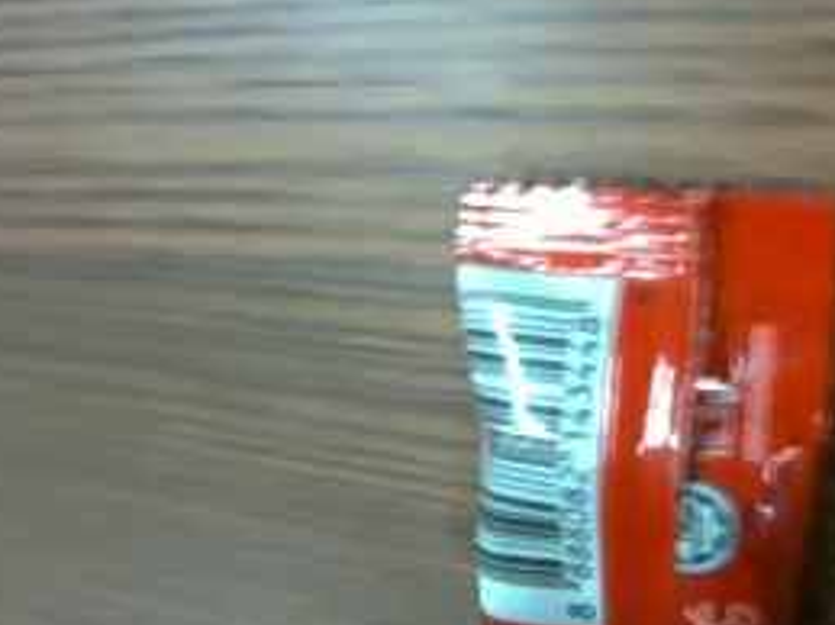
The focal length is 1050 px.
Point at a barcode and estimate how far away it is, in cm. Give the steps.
Pixel: (540, 317)
Endpoints: (522, 620), (538, 275)
Size in pixels = √((538 - 522)² + (620 - 275)²) = 345 px
Real size ≈ 3.1 cm
Distance = focal length × real size / size in pixels = 1050 × 3.1 / 345 = 9.4 cm
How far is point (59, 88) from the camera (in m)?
0.120
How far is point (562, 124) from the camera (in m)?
0.094
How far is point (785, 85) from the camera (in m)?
0.085
